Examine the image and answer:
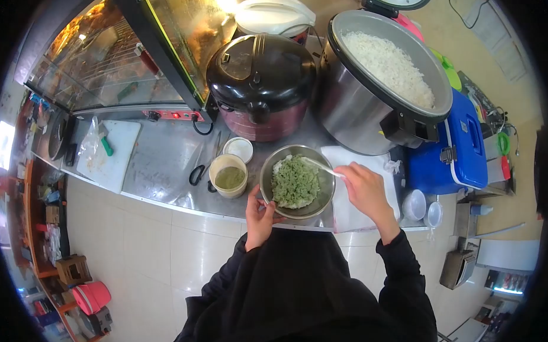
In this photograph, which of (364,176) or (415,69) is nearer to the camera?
(364,176)

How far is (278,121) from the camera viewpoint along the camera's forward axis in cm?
48.9

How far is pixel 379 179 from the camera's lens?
332 millimetres

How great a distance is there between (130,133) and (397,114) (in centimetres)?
83.6

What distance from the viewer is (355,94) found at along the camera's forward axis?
0.40 meters

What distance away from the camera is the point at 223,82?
1.250ft

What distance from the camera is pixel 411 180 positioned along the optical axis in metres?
0.52

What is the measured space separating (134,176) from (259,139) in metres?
0.47

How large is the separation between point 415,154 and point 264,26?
26.00 inches

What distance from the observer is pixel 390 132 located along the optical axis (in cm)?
29.7

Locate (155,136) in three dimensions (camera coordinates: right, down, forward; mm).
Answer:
(-435, -126, 563)

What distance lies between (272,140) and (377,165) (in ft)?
1.21

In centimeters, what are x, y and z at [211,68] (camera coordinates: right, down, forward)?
(-14.8, -24.5, 36.9)

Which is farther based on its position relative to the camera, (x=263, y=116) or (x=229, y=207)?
(x=229, y=207)

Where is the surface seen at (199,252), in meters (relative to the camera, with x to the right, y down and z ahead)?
(-0.689, 0.769, 1.490)

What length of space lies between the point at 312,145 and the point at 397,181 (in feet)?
1.12

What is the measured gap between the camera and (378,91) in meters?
0.27

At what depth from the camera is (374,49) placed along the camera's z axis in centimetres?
42.2

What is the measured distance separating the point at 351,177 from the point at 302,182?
170mm

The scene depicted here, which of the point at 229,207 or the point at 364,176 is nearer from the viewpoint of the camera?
the point at 364,176

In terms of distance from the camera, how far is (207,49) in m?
0.44
